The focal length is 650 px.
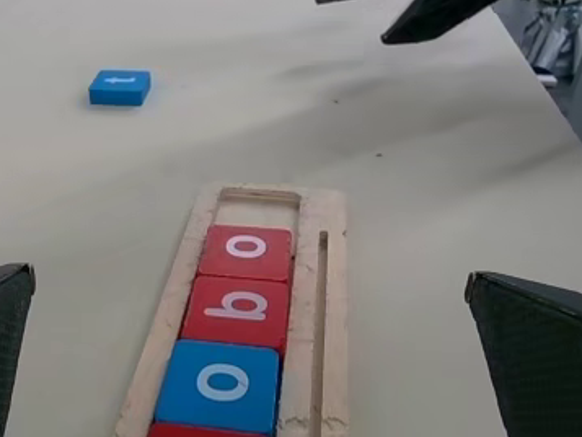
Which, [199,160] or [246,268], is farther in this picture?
[199,160]

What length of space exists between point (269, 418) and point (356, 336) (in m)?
0.051

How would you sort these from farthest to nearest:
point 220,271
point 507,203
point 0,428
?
point 507,203 → point 220,271 → point 0,428

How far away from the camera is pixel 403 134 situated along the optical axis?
1.073 ft

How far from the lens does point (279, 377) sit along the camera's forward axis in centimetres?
17.1

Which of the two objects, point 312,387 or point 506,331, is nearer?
point 506,331

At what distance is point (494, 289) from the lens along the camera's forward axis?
0.100 meters

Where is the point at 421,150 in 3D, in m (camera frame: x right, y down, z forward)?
(0.061, -0.031, 0.314)

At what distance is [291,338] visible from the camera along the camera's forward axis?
186 mm

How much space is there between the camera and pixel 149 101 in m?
0.349

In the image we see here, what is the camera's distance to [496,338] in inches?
3.86

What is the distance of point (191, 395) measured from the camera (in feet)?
0.517

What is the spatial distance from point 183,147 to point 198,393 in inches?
6.63

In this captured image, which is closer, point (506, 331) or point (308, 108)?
point (506, 331)

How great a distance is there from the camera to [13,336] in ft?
0.289

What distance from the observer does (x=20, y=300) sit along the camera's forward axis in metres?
0.092

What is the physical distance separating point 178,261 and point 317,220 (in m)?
0.056

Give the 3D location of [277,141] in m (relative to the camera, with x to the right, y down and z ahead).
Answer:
(-0.007, -0.037, 0.317)

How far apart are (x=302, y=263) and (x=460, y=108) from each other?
175mm

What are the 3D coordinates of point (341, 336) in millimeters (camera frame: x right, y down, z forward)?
(14, 35, 188)

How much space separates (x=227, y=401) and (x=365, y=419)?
0.125 ft

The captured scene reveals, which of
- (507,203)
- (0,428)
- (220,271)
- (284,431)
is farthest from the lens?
(507,203)

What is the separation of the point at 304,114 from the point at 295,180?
72mm
